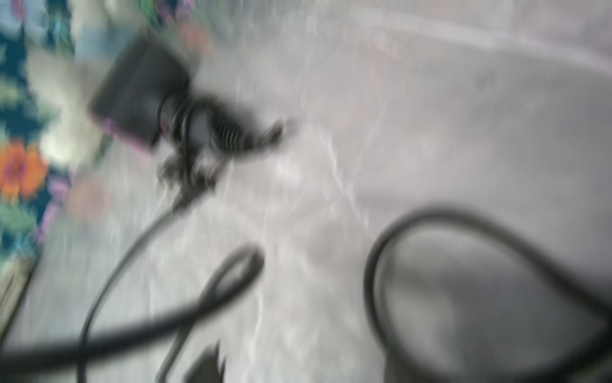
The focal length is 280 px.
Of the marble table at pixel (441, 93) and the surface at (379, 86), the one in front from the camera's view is the marble table at pixel (441, 93).
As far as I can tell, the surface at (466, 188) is 134 millimetres from the camera.
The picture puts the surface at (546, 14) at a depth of 149 millimetres.
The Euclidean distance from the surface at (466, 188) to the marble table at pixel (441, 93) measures 56 millimetres.
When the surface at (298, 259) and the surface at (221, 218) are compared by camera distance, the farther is the surface at (221, 218).
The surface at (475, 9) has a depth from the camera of 173 millimetres.
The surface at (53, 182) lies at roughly 555 millimetres from the camera.
